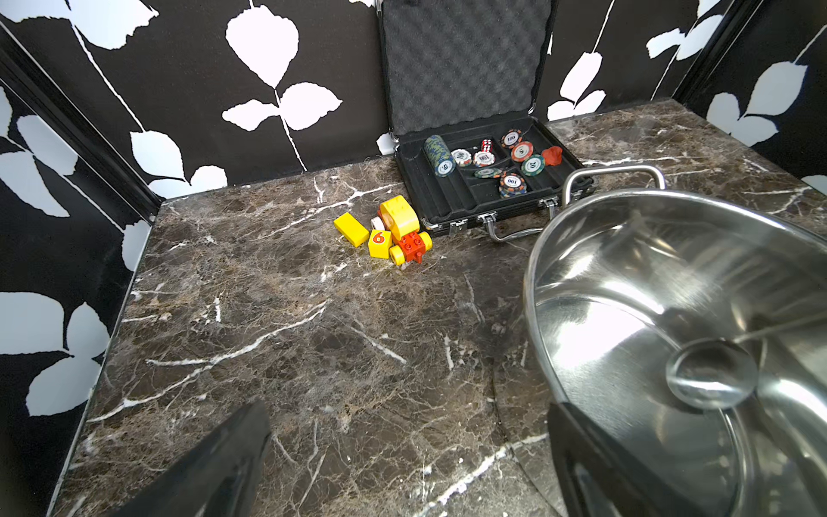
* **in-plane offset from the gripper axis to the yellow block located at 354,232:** left by 8 cm, down by 9 cm
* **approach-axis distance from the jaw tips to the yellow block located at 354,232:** 36 cm
